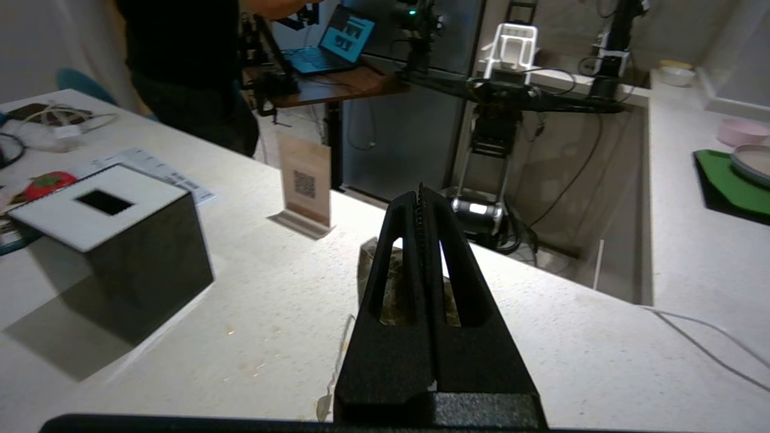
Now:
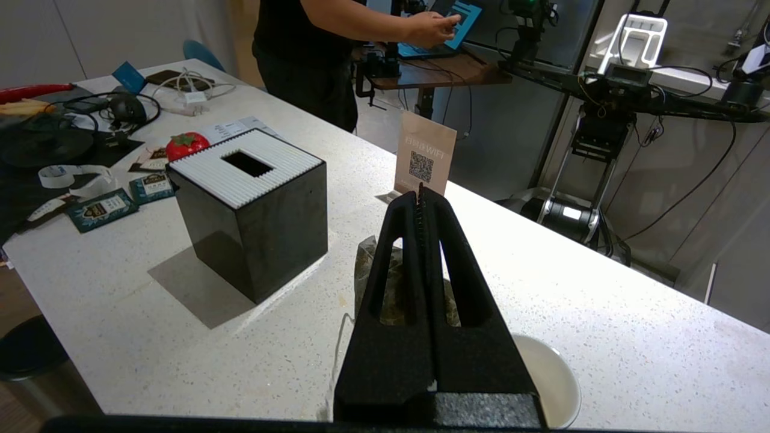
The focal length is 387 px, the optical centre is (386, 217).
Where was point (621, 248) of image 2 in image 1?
[528, 234]
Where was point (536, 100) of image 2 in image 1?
[437, 105]
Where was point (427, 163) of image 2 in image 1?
[309, 181]
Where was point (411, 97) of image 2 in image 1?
[320, 111]
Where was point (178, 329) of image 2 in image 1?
[40, 389]
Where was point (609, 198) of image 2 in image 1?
[513, 190]
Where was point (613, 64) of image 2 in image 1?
[495, 69]
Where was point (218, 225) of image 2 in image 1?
[74, 270]
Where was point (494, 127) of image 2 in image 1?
[403, 134]
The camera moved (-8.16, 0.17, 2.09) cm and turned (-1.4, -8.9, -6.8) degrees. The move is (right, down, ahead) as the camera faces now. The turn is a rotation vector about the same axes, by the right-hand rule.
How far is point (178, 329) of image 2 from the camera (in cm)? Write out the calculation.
In image 1: (40, 389)
Lens distortion: small
Corrected for the turn = (40, 389) rotated by (1.4, 8.9, 6.8) degrees = (123, 325)
Parallax in x = 123 - 178 = -55 px
Pixels from centre = 123 - 386 = -263 px
Depth = (focal length × move right - pixels from centre × move ahead) / parallax = (387 × (-8.16) - (-263) × 2.09) / (-55) = (-3157.92 - (-549.67)) / (-55) = -2608.25 / (-55) = 47.4 cm
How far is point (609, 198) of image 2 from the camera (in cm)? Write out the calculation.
In image 1: (513, 190)
Lens distortion: small
Corrected for the turn = (513, 190) rotated by (1.4, 8.9, 6.8) degrees = (587, 198)
Parallax in x = 587 - 609 = -22 px
Pixels from centre = 587 - 386 = 201 px
Depth = (focal length × move right - pixels from centre × move ahead) / parallax = (387 × (-8.16) - 201 × 2.09) / (-22) = (-3157.92 - 420.09) / (-22) = -3578.01 / (-22) = 162.6 cm
